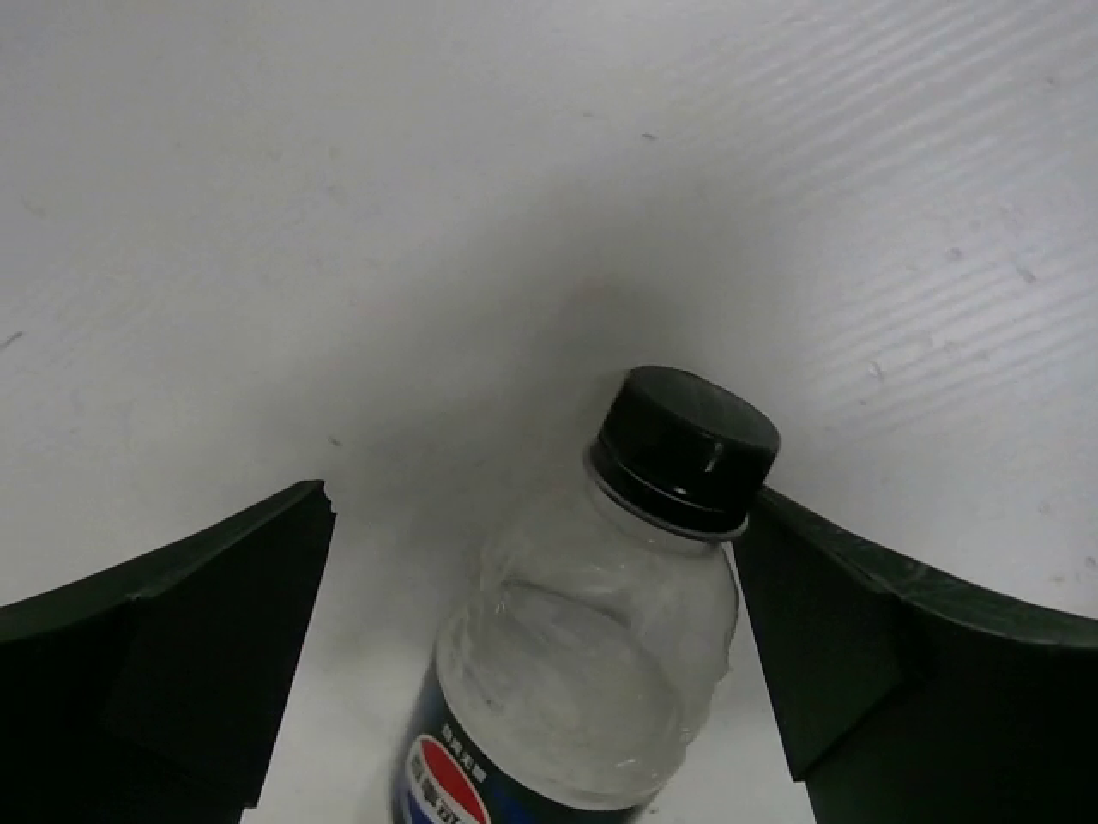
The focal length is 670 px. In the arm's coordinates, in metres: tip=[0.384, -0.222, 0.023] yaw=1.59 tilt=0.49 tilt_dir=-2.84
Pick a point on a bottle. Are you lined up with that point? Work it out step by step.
Bottle: at (570, 682)
Going straight down, the gripper lands at: (527, 494)
Gap right in the image ≈ 0.015 m
Gap up in the image ≈ -0.009 m
Image right, in the arm's axes = (cos(yaw), sin(yaw)) = (cos(1.59), sin(1.59)) = (-0.019, 1.000)
Image up, in the arm's axes = (-sin(yaw), cos(yaw)) = (-1.000, -0.019)
Move = gap right × image right + gap up × image up = 0.015 × (-0.019, 1.000) + (-0.009) × (-1.000, -0.019) = (0.009, 0.015) m
New position = tip + move = (0.384, -0.222) + (0.009, 0.015) = (0.393, -0.207) m
Length of the move = √(0.009² + 0.015²) = 0.017 m
Lined up (within 0.02 m)? 0.017 < 0.02, so yes
